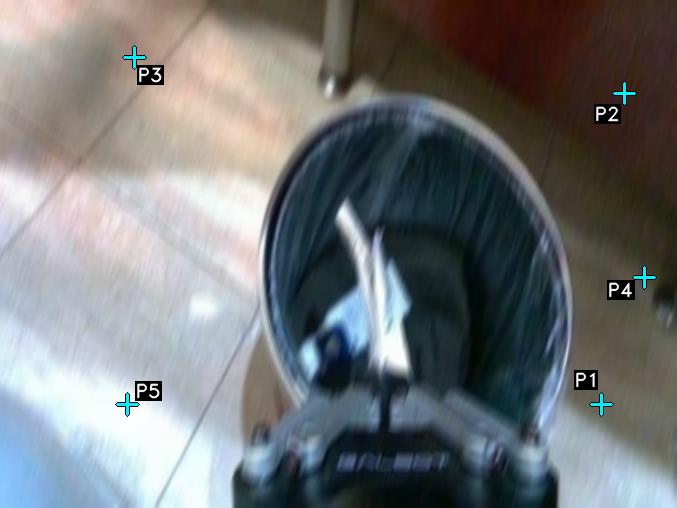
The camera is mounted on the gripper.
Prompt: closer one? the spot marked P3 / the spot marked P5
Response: the spot marked P5

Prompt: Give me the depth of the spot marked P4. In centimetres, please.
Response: I'd say 61.9 centimeters.

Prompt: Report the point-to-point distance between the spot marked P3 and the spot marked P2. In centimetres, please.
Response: Roughly 67.5 centimeters.

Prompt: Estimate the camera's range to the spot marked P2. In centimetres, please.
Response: Around 38.5 centimeters.

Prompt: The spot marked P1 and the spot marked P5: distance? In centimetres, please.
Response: Looks like 62.9 centimeters.

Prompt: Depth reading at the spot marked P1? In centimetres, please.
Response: Around 54.8 centimeters.

